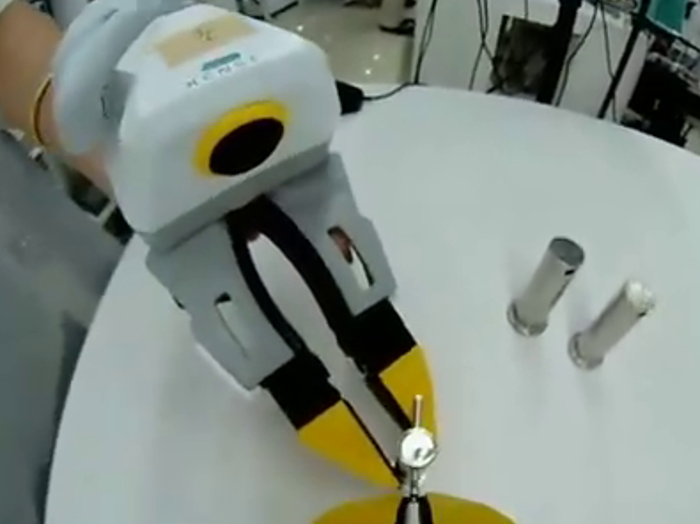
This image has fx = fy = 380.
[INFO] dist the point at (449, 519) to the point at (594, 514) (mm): 127
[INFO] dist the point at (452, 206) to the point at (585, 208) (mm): 123
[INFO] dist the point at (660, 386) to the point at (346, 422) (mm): 204
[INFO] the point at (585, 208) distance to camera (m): 0.276
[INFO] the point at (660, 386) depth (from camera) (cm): 16.9
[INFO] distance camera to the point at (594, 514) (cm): 12.8
